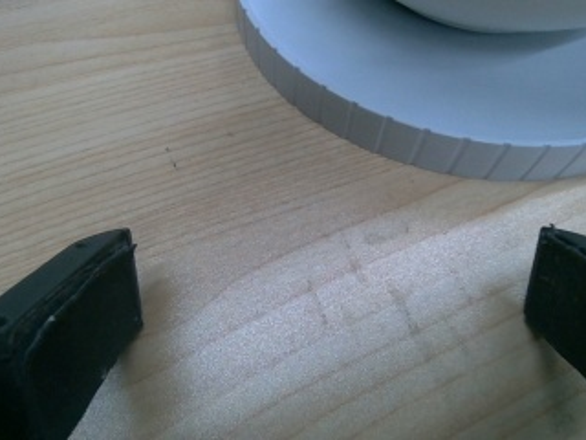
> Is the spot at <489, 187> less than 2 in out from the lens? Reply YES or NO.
NO
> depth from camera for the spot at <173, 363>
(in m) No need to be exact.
Somewhere near 0.10 m.
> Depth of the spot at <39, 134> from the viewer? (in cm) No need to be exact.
It's 13 cm away.
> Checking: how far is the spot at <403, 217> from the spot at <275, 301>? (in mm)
The distance is about 44 mm.
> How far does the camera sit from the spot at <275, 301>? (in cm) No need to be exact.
10 cm.
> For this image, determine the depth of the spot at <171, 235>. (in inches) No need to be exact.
Depth: 4 in.
